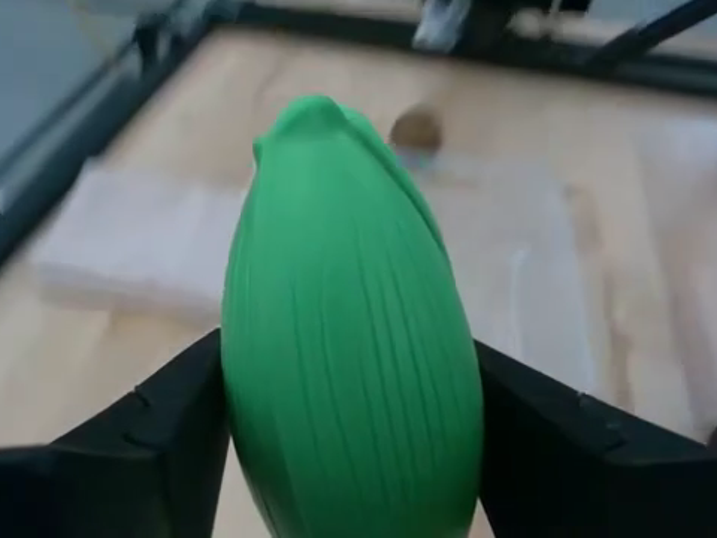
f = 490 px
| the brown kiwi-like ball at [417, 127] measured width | 4.4 centimeters |
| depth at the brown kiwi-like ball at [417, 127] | 46.4 centimeters |
